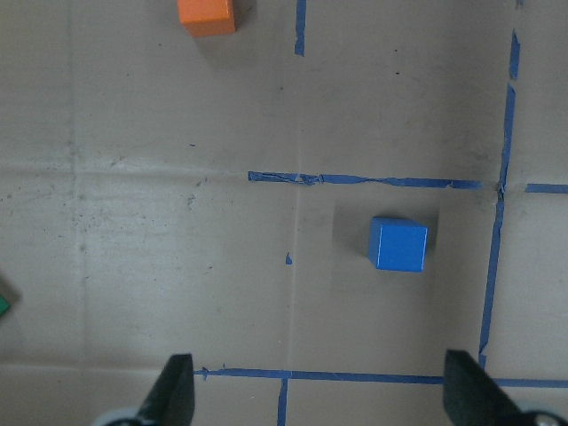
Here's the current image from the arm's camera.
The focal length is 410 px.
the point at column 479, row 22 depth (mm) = 448
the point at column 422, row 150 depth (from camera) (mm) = 467
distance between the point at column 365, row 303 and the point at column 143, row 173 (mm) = 300
